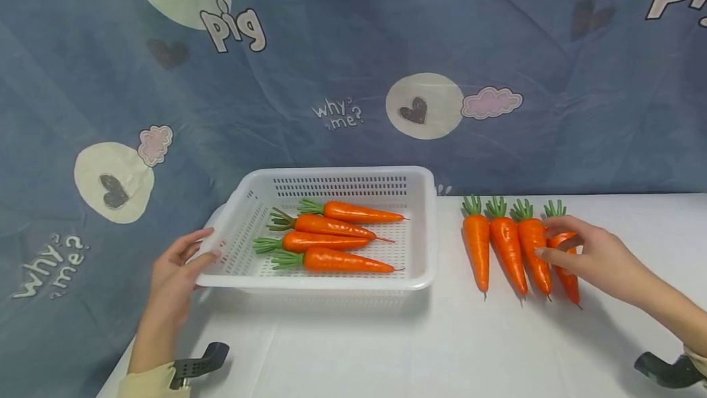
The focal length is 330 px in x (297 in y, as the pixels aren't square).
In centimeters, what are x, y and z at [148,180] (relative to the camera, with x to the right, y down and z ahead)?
(-32.1, -3.2, 54.8)

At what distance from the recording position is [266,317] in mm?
510

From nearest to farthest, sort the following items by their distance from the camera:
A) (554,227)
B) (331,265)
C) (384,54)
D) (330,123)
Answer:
(554,227)
(384,54)
(331,265)
(330,123)

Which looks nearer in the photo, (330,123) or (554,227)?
(554,227)

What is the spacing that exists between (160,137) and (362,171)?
342 millimetres

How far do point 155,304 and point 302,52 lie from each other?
1.396 feet

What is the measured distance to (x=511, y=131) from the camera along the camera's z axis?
534 mm

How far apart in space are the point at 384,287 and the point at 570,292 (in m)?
0.273

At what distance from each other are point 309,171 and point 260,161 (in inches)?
4.89

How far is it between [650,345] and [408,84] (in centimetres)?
51.8

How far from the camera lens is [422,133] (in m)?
0.559

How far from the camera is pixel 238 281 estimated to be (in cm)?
49.2

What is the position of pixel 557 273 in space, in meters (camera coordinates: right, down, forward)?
(0.310, 0.126, 0.467)

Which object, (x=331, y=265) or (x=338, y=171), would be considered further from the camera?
(x=338, y=171)

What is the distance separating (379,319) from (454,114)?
376 mm

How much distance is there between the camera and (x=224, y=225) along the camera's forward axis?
53.5 cm

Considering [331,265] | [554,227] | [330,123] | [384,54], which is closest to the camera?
[554,227]

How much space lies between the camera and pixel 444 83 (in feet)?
1.581

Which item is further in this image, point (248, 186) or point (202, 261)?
point (248, 186)

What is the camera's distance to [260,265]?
0.580 meters

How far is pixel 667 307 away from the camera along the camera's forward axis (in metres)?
0.293

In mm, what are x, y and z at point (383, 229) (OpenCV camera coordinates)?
(57, 64, 603)

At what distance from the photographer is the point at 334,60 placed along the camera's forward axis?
49.6cm
